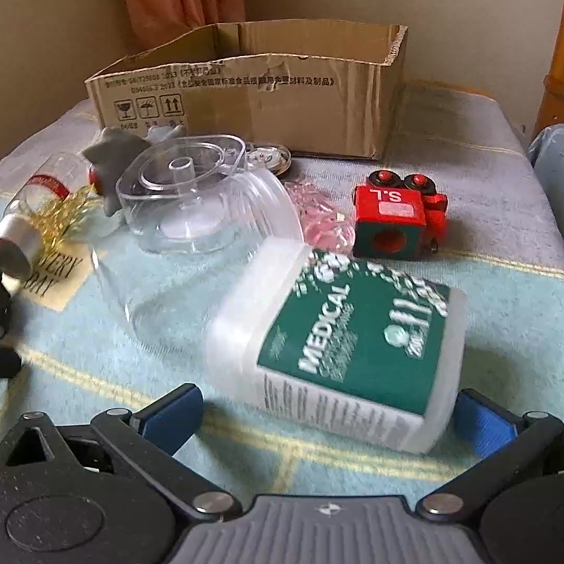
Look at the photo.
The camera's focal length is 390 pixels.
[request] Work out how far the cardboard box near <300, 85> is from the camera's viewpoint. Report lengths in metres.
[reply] Looks like 0.235 m.
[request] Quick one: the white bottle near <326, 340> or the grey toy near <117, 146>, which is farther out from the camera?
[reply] The grey toy, by depth.
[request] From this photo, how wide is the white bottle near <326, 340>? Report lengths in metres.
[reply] About 0.082 m.
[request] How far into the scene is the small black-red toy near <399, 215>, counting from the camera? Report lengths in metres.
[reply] Looks like 0.191 m.
